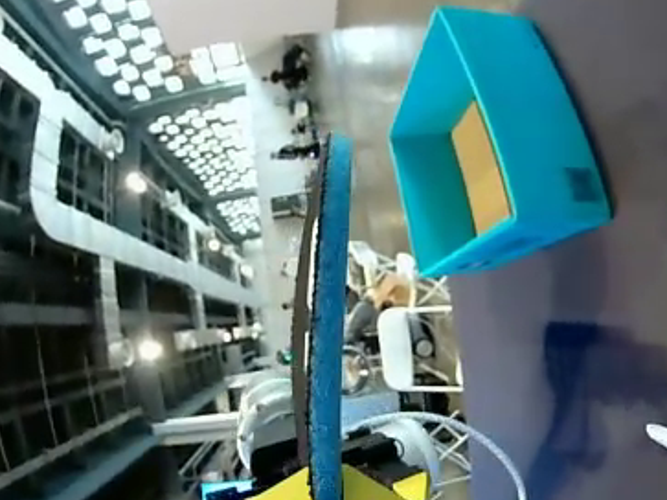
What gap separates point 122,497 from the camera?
4.826m

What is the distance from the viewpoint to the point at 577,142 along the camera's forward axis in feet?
1.224

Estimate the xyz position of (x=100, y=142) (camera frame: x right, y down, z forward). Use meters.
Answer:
(-4.196, -2.174, 6.014)

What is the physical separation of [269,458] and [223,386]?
8227 mm

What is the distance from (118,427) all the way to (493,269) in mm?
6954

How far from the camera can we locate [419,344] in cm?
314.9

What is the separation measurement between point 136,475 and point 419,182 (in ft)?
23.730

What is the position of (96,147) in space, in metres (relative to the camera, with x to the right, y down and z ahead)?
(-4.195, -2.042, 5.903)

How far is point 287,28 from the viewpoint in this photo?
547.2 centimetres

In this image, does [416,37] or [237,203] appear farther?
[237,203]

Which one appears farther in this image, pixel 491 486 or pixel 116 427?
pixel 116 427

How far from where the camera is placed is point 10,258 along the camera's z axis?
154.07 inches

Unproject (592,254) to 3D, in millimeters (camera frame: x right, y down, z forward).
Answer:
(318, -9, 402)

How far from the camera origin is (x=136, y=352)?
6.553m

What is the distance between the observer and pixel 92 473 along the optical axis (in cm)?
440.5

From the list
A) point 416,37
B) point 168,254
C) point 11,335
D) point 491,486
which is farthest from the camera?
point 168,254

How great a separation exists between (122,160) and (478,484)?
7.992m

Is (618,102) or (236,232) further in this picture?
(236,232)

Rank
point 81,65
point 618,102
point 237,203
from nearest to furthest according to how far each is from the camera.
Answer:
point 618,102 → point 81,65 → point 237,203

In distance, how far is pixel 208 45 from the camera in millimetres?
5475

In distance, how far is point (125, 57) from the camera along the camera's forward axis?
19.147 feet

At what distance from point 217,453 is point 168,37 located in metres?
7.628

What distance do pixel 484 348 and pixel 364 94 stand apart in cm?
433.0
